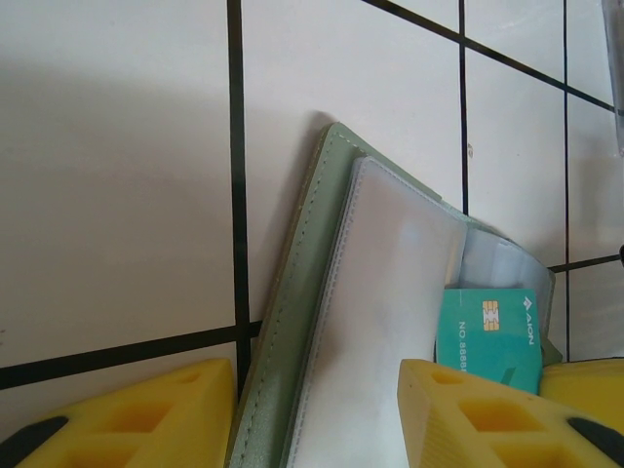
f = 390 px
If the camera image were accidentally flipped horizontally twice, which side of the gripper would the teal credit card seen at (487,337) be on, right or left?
right
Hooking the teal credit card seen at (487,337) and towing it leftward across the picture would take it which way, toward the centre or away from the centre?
toward the centre
